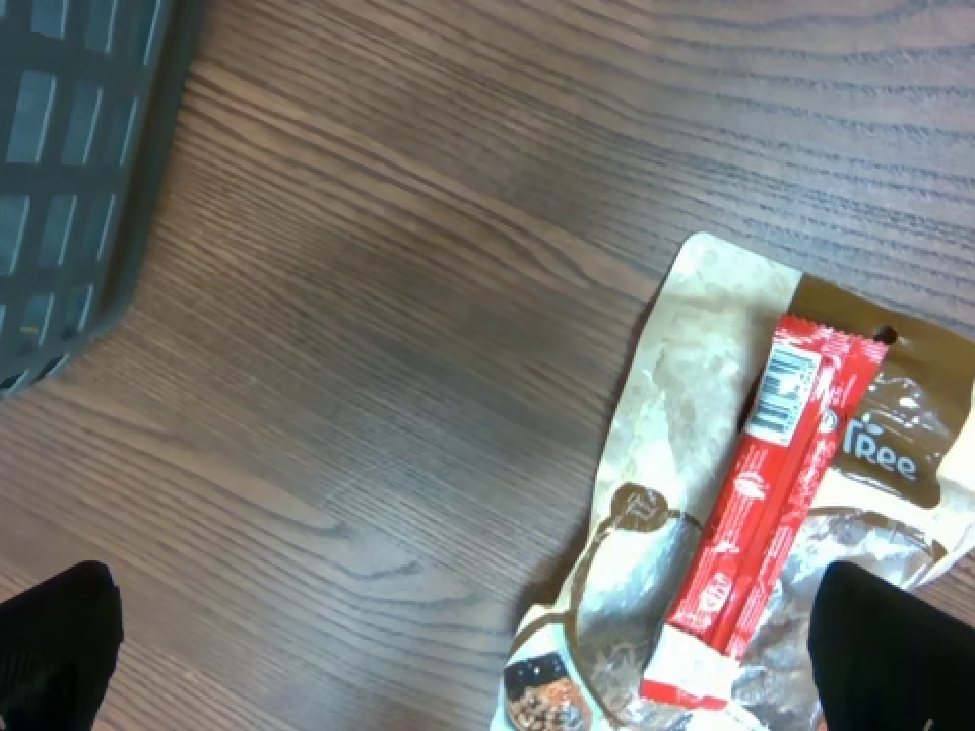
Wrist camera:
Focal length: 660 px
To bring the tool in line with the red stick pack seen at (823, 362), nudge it right.
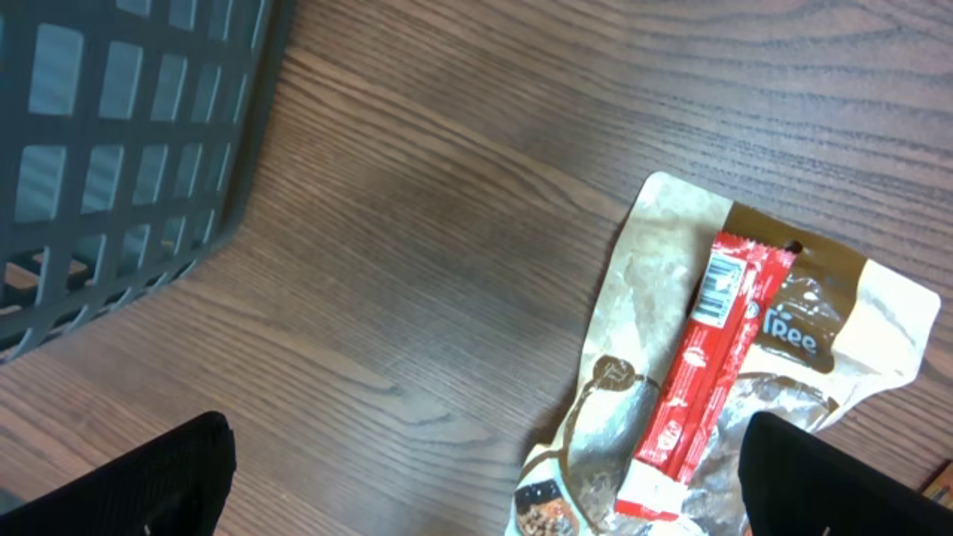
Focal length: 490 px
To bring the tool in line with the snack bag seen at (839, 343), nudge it right.
